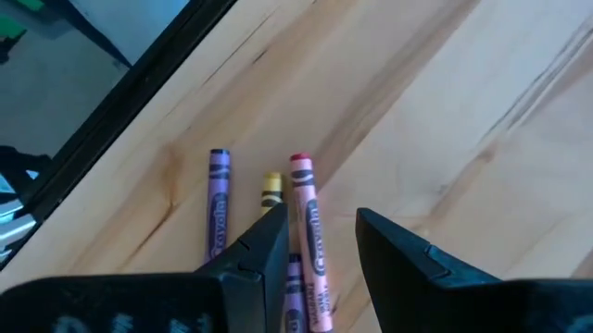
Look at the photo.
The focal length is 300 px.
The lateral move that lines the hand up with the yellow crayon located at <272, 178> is 0.02 meters left.
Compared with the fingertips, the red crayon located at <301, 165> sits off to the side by 0.01 meters left.
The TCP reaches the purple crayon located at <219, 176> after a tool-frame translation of 0.05 meters left, 0.01 meters up and 0.02 meters forward.
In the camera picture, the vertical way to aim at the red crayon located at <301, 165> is up.
